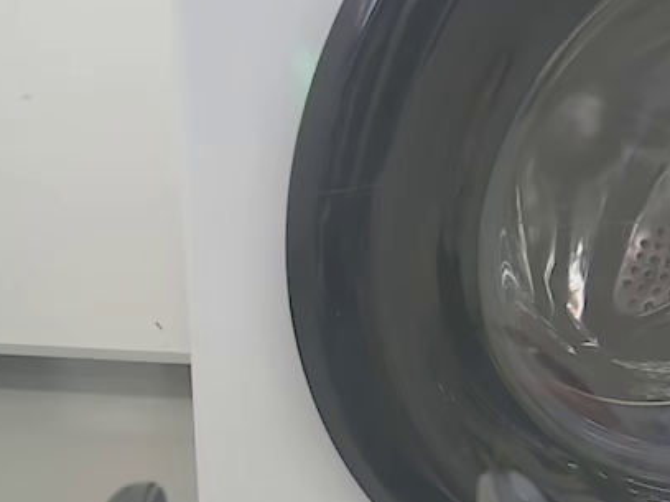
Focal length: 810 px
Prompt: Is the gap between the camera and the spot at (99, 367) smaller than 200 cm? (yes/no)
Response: yes

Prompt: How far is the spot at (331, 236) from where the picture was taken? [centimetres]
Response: 40.0 cm

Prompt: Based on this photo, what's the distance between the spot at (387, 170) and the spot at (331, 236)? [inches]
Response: 1.6 in

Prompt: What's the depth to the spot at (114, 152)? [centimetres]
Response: 101.3 cm

